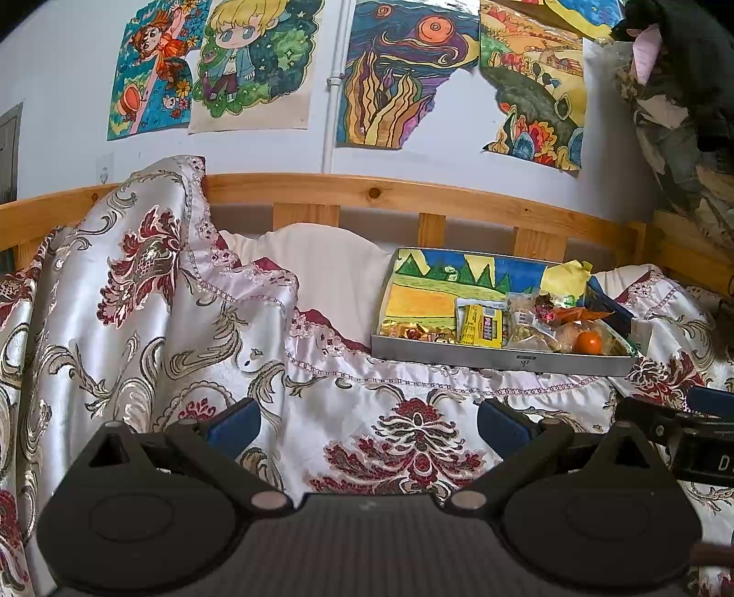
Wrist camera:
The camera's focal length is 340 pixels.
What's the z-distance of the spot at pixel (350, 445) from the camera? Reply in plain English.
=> The scene depth at the spot at pixel (350, 445) is 26.4 centimeters.
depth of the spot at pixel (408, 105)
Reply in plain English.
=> Judging by eye, the spot at pixel (408, 105) is 54.8 centimeters from the camera.
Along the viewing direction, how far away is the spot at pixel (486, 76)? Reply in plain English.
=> Along the camera's viewing axis, the spot at pixel (486, 76) is 51.8 centimeters out.
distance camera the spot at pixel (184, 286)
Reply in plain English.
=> From where the picture was taken, the spot at pixel (184, 286) is about 37.2 centimeters away.
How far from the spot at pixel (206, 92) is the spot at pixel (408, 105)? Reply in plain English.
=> The spot at pixel (206, 92) lies at a distance from the spot at pixel (408, 105) of about 40.8 centimeters.
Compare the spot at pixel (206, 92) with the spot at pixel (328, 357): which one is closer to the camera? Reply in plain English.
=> Looking at the spot at pixel (206, 92) and the spot at pixel (328, 357), the camera sits closer to the spot at pixel (328, 357).
